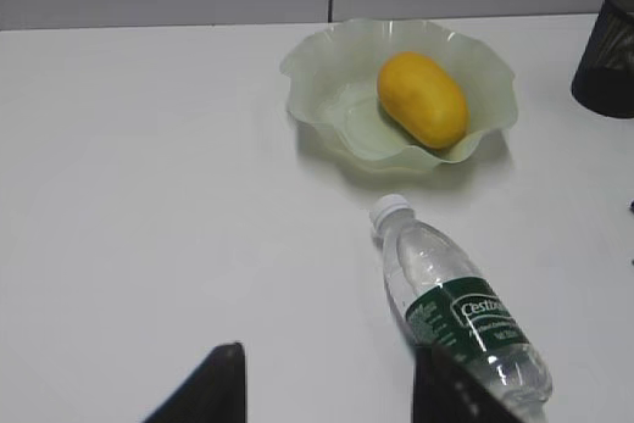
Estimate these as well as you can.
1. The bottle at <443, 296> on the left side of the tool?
no
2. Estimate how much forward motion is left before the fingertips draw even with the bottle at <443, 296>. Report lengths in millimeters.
235 mm
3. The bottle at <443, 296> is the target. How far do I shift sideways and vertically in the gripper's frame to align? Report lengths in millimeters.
right 77 mm, down 104 mm
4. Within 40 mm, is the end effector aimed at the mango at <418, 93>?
no
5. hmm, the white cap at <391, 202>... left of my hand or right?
right
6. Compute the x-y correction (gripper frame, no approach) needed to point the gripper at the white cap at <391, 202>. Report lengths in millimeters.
right 53 mm, down 72 mm
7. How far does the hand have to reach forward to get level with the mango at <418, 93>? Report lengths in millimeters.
428 mm
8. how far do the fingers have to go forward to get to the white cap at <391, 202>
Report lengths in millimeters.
325 mm
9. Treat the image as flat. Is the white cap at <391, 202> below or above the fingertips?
above
